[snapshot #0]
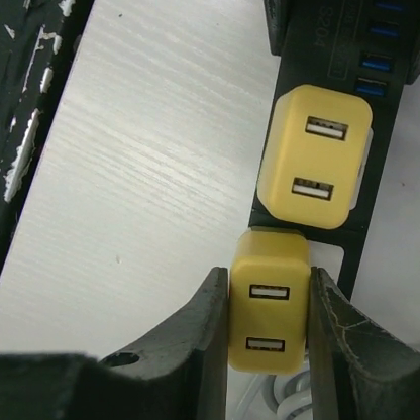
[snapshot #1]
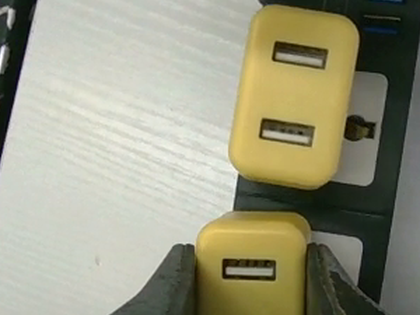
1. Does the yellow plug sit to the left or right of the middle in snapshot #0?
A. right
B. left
A
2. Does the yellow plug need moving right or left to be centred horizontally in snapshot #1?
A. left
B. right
A
